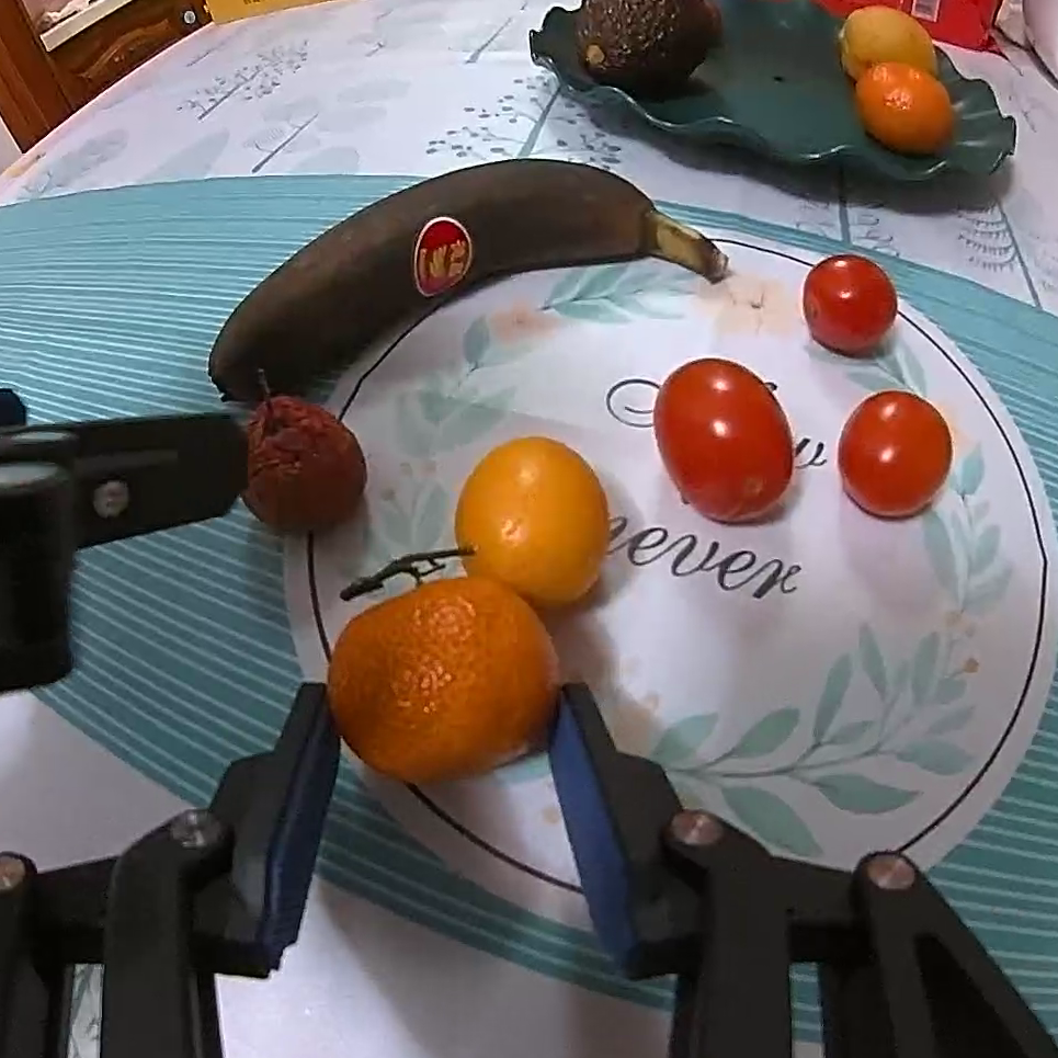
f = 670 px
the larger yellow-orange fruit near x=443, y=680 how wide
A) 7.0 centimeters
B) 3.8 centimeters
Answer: B
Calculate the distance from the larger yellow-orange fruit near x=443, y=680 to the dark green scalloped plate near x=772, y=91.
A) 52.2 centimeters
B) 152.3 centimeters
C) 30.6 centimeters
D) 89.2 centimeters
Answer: C
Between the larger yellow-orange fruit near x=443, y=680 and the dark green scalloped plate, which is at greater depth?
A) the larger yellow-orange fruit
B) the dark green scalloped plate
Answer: B
